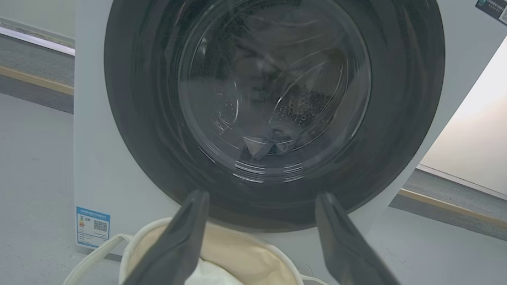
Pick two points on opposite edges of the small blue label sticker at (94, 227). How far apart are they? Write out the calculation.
True span ~ 7.0 cm
Edge pixels: (77, 227), (109, 227)
Span in the image = 109 - 77 = 32 px
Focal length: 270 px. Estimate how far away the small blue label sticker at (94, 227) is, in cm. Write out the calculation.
Depth = focal length * true span / span in the image = 270 * 7.0 / 32 = 59.1 cm
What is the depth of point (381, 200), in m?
0.548
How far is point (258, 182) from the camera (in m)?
0.516
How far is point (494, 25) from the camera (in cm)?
38.5
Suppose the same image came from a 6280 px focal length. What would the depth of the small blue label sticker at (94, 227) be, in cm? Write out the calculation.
Depth = focal length * true span / span in the image = 6280 * 7.0 / 32 = 1373.8 cm
